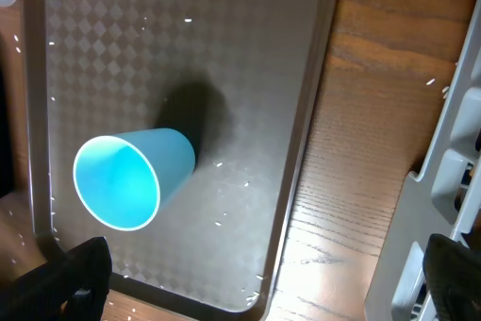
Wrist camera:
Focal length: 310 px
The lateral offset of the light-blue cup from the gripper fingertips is 0.130 metres to the left.
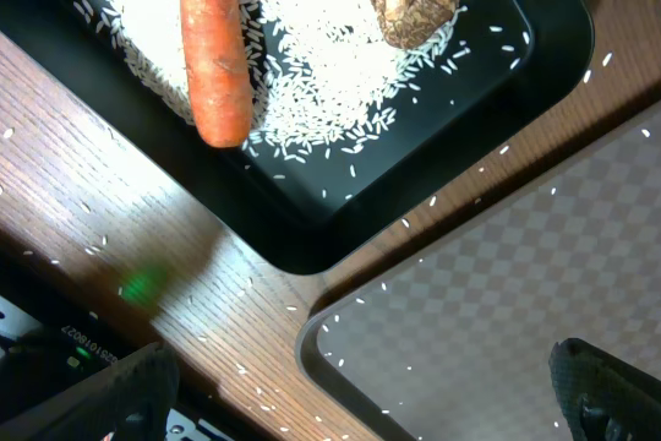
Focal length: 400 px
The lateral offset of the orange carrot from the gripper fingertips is 0.065 metres to the left.
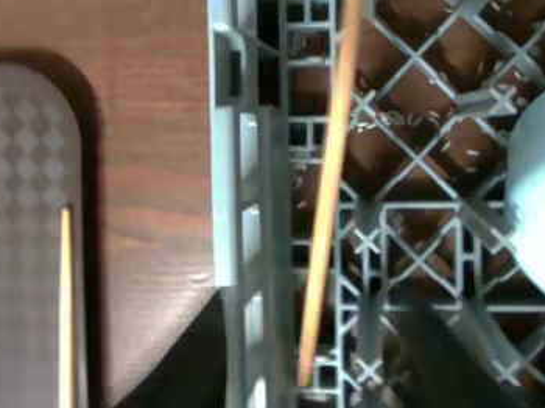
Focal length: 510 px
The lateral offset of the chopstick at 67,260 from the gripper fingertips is 0.155 metres to the left.
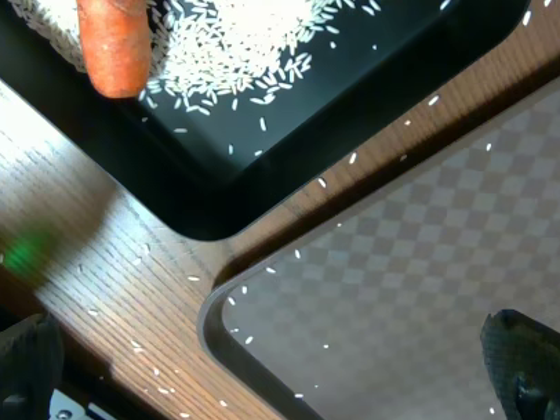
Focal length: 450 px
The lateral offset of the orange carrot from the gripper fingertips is 0.064 metres to the left.
